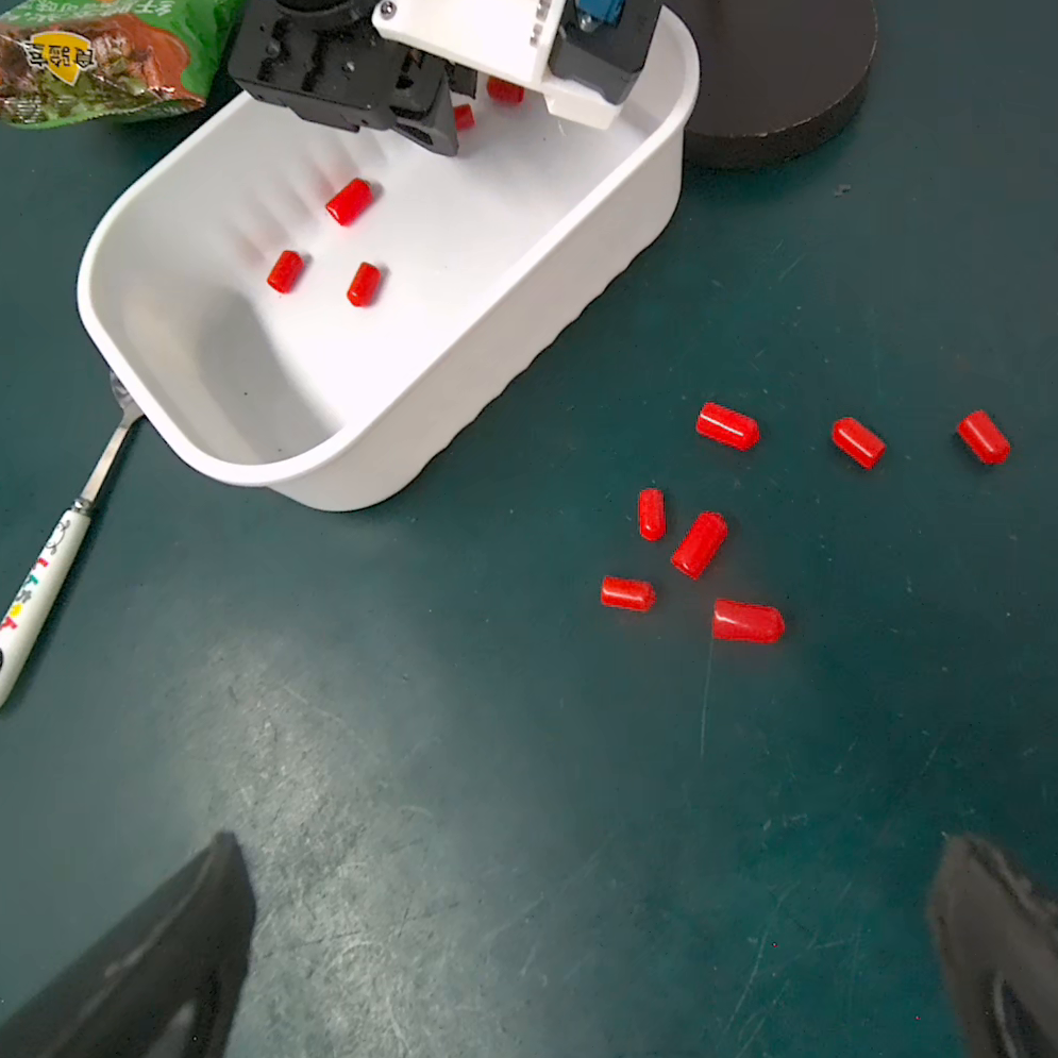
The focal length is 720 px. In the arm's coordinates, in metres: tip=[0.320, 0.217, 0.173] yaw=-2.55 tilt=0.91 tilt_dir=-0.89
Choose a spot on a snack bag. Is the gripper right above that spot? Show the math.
Snack bag: pixel (113, 44)
Going straight down, the gripper lands at: (637, 868)
Gap right in the picture ≈ -0.247 m
Gap up in the picture ≈ 0.342 m
Picture right, in the arm's axes = (cos(yaw), sin(yaw)) = (cos(-2.55), sin(-2.55)) = (-0.830, -0.558)
Picture up, in the arm's axes = (-sin(yaw), cos(yaw)) = (0.558, -0.830)
Move = gap right × picture right + gap up × picture up = -0.247 × (-0.830, -0.558) + 0.342 × (0.558, -0.830) = (0.396, -0.146) m
Goal = tip + move = (0.320, 0.217) + (0.396, -0.146) = (0.716, 0.071) m
Length of the move = √(0.396² + (-0.146)²) = 0.422 m
Lined up (within 0.02 m)? 0.422 ≥ 0.02, so no
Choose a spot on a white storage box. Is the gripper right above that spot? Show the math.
White storage box: pixel (304, 395)
Going straight down, the gripper lands at: (637, 868)
Gap right in the picture ≈ -0.147 m
Gap up in the picture ≈ 0.182 m
Picture right, in the arm's axes = (cos(yaw), sin(yaw)) = (cos(-2.55), sin(-2.55)) = (-0.830, -0.558)
Picture up, in the arm's axes = (-sin(yaw), cos(yaw)) = (0.558, -0.830)
Move = gap right × picture right + gap up × picture up = -0.147 × (-0.830, -0.558) + 0.182 × (0.558, -0.830) = (0.224, -0.069) m
Goal = tip + move = (0.320, 0.217) + (0.224, -0.069) = (0.544, 0.148) m
Length of the move = √(0.224² + (-0.069)²) = 0.234 m
Lined up (within 0.02 m)? 0.234 ≥ 0.02, so no
